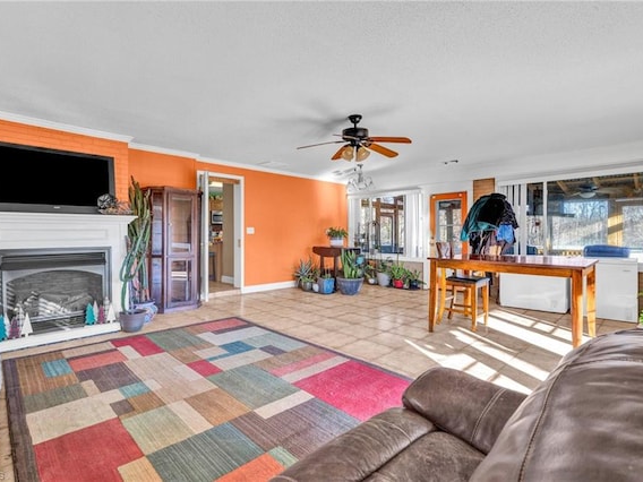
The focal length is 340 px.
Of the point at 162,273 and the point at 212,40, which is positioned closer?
the point at 212,40

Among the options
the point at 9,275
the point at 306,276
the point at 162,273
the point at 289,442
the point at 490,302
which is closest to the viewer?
the point at 289,442

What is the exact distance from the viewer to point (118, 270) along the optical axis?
428cm

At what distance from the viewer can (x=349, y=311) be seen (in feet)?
16.6

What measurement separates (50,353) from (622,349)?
4257 mm

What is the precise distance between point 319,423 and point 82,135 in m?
4.33

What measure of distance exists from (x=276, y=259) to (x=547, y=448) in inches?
261

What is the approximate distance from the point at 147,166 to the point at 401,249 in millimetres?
5297

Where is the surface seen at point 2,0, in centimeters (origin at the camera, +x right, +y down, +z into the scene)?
(-181, -136, 192)

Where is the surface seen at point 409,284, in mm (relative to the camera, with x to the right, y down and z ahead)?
(1817, 903, 7113)

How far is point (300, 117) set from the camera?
3.78 meters

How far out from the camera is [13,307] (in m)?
3.65

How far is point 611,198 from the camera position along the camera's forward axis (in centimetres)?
515

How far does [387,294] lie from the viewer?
645 cm

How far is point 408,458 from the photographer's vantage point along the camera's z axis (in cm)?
103

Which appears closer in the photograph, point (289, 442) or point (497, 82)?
point (289, 442)

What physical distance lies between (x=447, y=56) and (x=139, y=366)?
3.55 m

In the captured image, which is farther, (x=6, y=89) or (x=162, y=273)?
(x=162, y=273)

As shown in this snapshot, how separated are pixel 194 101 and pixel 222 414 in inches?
112

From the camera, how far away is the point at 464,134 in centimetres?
443

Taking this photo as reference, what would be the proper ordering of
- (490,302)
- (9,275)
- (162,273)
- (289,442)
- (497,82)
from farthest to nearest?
(490,302) > (162,273) > (9,275) > (497,82) > (289,442)

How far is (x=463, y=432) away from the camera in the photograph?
1.15 metres

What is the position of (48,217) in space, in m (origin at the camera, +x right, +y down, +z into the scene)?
(-3.03, -0.26, 3.75)
